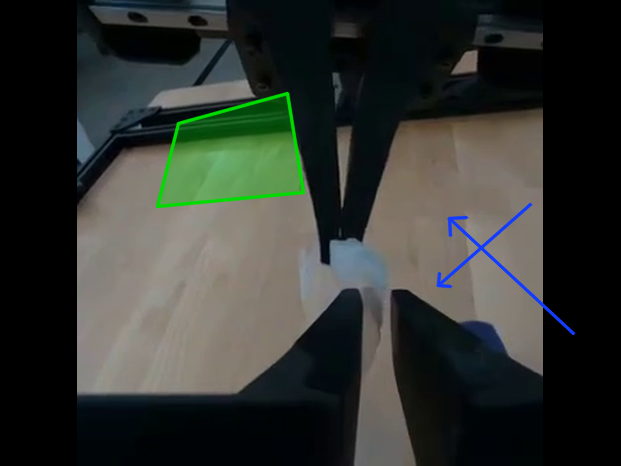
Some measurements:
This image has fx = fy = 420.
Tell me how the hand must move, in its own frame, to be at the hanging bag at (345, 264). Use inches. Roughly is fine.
Left by 0 inches, up by 0 inches, forward by 1 inch.
